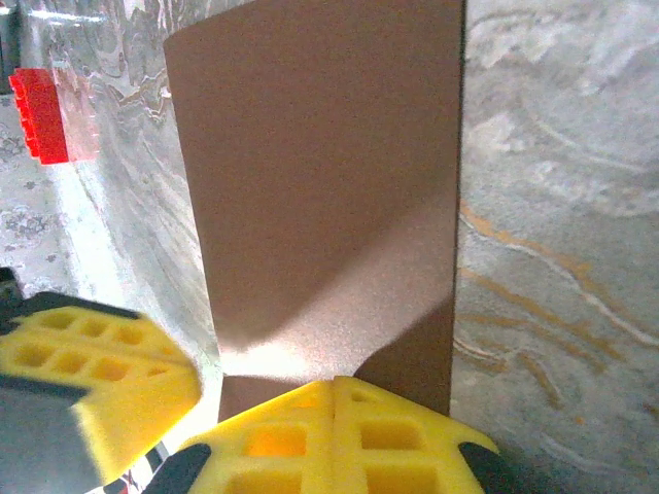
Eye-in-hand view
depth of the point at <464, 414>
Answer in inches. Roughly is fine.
roughly 3 in

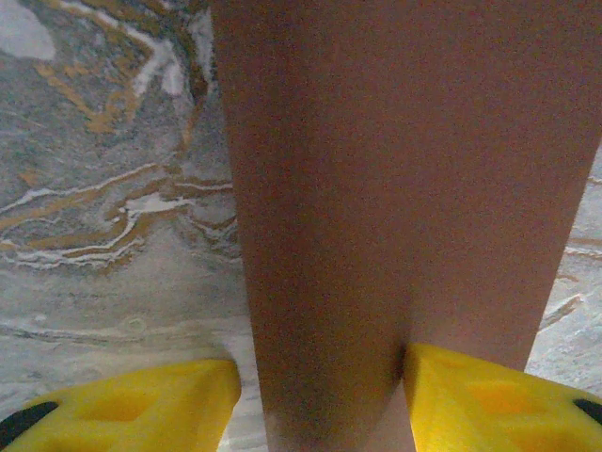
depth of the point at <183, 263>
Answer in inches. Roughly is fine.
roughly 3 in

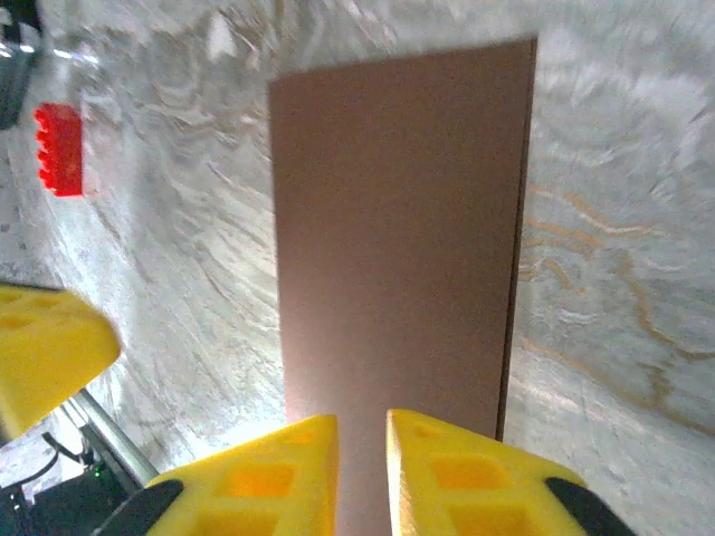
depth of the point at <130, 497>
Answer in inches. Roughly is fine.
roughly 16 in

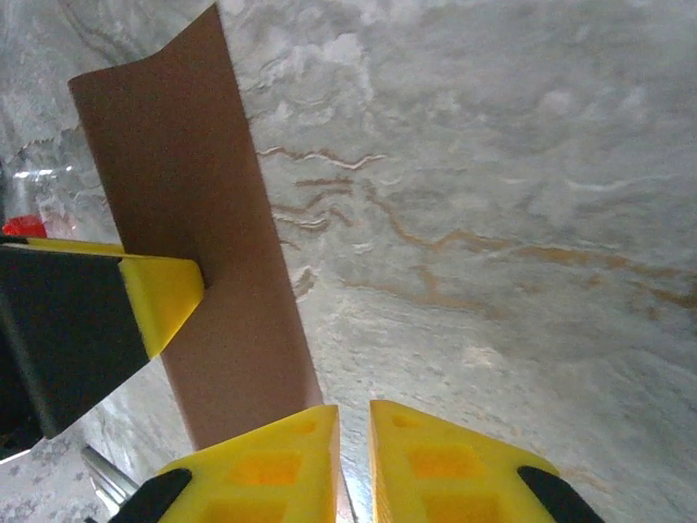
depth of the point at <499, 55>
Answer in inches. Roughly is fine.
roughly 3 in

